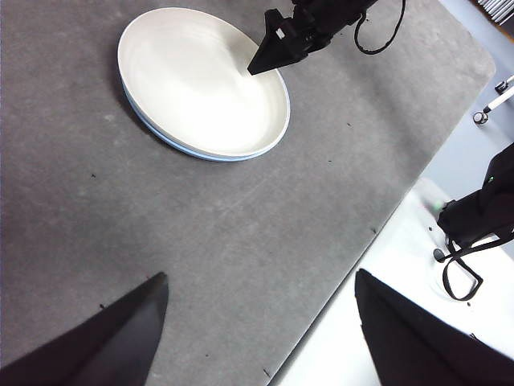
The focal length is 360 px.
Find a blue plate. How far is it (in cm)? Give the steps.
Location: (173, 143)
Endpoints: (135, 19), (267, 151)
Size in the image = sqrt((267 - 135)**2 + (151 - 19)**2) = 187 px
Actual size ~ 21.2 cm
Depth = focal length * actual size / size in the image = 360 * 21.2 / 187 = 40.8 cm
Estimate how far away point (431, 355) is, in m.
0.07
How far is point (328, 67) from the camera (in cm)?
56.6
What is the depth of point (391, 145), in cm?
54.8
